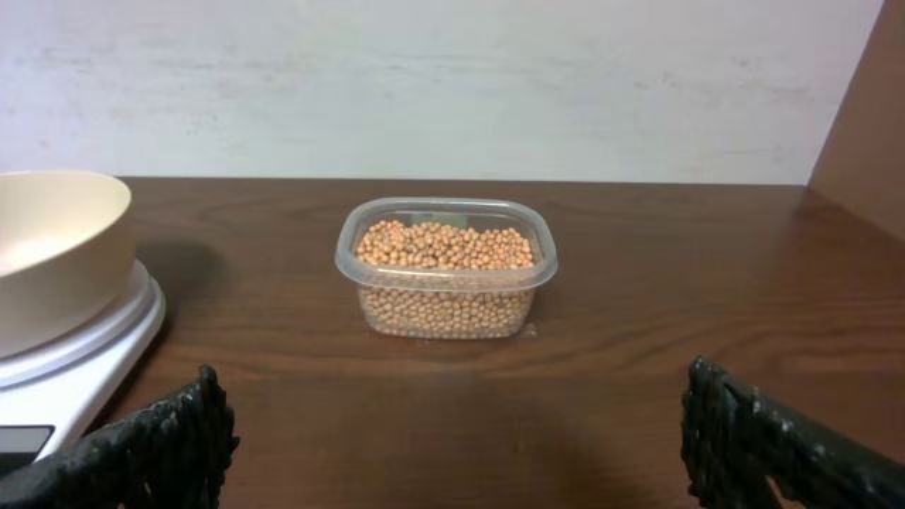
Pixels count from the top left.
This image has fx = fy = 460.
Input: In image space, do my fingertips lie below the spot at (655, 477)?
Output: No.
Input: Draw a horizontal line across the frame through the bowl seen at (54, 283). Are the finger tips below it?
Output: Yes.
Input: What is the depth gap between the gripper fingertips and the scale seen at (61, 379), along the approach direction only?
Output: Roughly 5.8 inches ahead of the tips.
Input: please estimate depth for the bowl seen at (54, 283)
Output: 10.0 inches, roughly.
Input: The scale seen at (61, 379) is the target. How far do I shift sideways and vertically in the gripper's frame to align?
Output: Shift 9.4 inches to the left and 4.6 inches down.
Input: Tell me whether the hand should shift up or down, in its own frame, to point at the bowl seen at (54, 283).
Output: For pointing at the bowl seen at (54, 283), the required vertical shift in the gripper's own frame is down.
